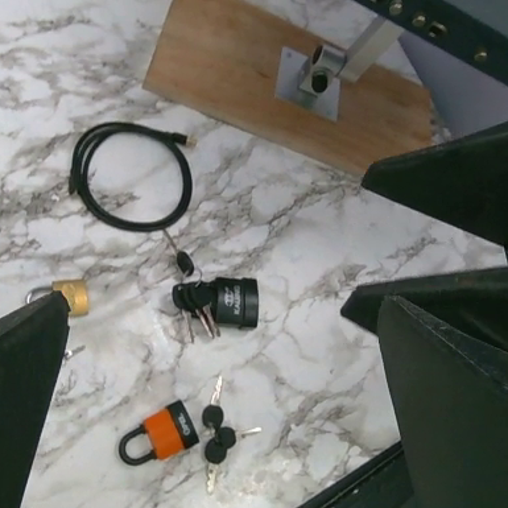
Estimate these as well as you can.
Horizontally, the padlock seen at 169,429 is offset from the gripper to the left.
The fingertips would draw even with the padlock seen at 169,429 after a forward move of 9.9 centimeters.
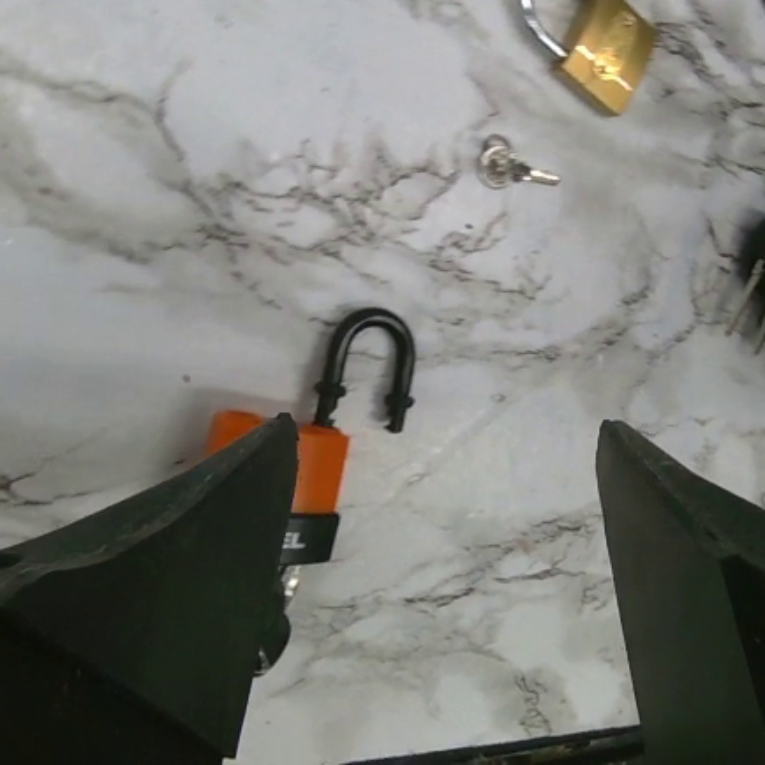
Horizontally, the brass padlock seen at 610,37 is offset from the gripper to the right.
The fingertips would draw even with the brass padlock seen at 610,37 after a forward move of 16.5 centimeters.
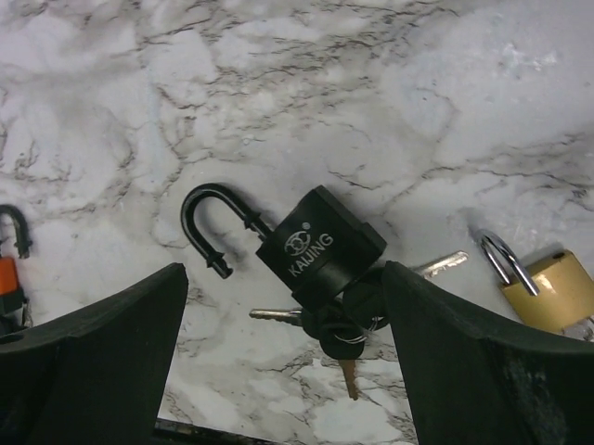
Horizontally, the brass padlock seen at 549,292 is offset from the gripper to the right.
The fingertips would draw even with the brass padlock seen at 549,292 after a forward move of 0.5 centimeters.
